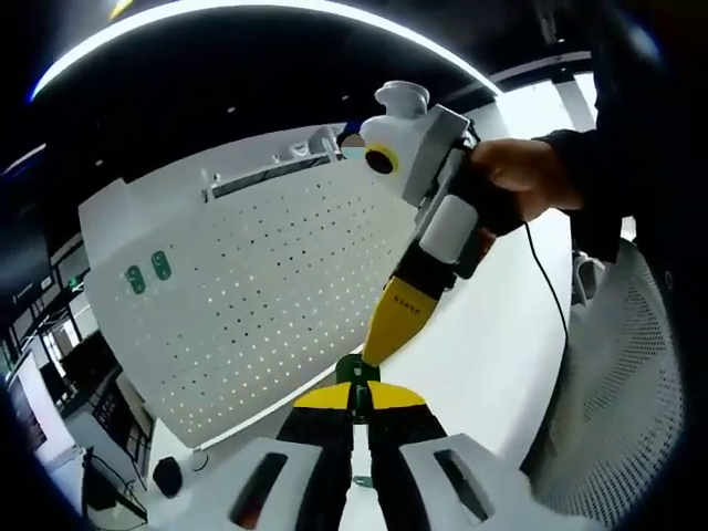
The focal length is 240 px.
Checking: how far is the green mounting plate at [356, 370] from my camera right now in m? Approx. 0.119 m
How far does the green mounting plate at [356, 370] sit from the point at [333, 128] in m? Approx. 3.241 m
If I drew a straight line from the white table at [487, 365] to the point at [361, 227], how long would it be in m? Approx. 0.345 m
